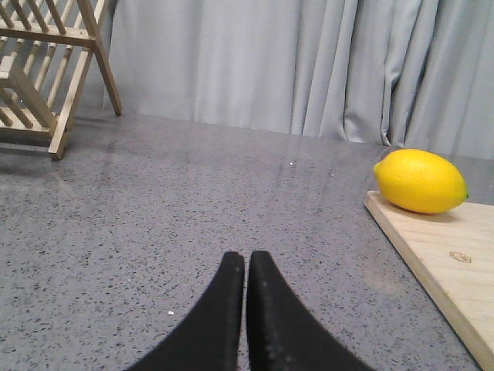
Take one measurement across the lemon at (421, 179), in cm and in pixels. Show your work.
Real size: about 6.4 cm
Edges: (416, 212), (426, 151)
Size in the image = sqrt((426 - 416)^2 + (212 - 151)^2) = 62 px
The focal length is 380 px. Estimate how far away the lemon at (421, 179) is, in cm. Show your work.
Depth = focal length * real size / size in the image = 380 * 6.4 / 62 = 39.2 cm
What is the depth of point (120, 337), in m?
0.214
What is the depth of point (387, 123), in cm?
75.9
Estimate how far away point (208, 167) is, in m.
0.512
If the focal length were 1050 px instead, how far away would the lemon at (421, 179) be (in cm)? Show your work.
Depth = focal length * real size / size in the image = 1050 * 6.4 / 62 = 108.4 cm
